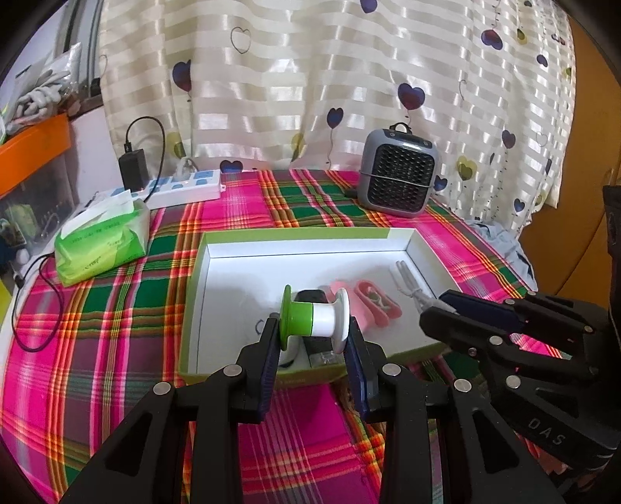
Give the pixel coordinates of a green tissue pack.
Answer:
[101, 242]

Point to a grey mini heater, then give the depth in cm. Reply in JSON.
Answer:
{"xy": [399, 178], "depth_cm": 32.1}

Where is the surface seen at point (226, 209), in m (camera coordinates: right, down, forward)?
(-0.122, -0.079, 0.328)

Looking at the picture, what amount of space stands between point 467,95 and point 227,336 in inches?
27.28

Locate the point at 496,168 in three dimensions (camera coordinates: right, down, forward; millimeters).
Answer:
(632, -322, 583)

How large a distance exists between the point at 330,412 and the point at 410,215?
1.044ft

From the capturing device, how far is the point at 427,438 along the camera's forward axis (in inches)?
1.78

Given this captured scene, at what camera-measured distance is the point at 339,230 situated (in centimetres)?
25.0

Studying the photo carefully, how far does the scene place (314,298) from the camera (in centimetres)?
19.5

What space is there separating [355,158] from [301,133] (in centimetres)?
13.9

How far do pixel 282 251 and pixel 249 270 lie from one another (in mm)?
41

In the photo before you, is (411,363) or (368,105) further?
(368,105)

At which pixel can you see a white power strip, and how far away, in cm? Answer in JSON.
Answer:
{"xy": [182, 188], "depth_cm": 31.9}

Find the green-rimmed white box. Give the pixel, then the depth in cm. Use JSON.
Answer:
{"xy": [294, 234], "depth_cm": 24.2}

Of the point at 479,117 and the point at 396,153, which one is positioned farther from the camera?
the point at 479,117

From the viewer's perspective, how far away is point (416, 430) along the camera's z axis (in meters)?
0.049

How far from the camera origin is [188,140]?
357 mm

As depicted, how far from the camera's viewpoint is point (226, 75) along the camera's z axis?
0.930 feet

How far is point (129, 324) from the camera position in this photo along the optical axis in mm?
168

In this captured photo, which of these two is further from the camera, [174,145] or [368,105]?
[368,105]

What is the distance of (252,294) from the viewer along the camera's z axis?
0.214 m
